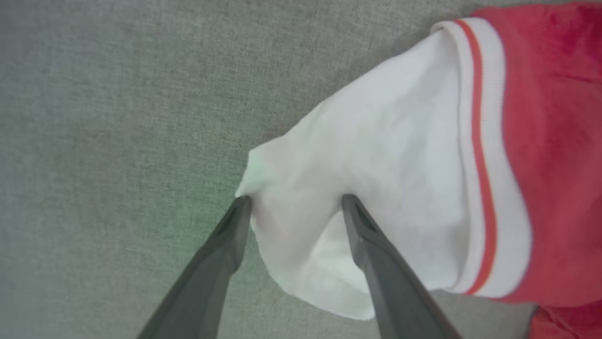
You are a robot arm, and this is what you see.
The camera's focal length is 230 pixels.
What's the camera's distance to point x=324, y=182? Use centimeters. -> It's 10.1 cm away.
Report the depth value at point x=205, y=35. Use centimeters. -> 9.2 cm from the camera.
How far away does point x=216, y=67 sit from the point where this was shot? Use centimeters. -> I'd estimate 9.5 cm.
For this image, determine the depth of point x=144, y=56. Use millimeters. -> Roughly 92 mm from the viewpoint.
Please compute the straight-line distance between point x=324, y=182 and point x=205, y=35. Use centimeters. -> Just about 7.8 cm.
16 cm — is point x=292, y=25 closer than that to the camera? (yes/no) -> Yes
